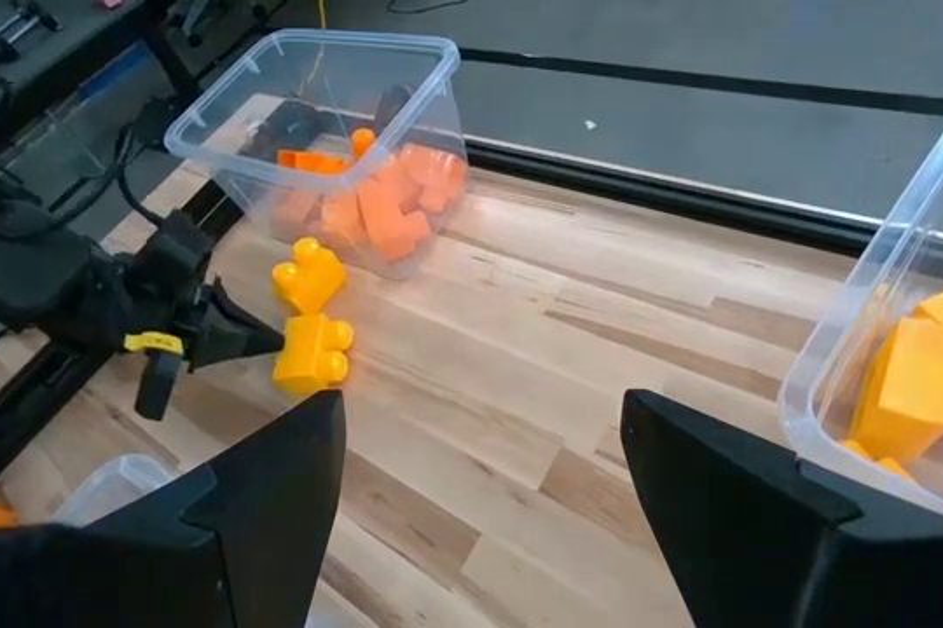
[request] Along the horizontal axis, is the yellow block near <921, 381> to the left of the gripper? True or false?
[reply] False.
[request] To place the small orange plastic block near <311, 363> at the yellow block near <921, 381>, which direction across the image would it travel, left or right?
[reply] Right.
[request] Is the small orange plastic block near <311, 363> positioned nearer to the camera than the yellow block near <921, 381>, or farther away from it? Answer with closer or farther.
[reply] Farther.
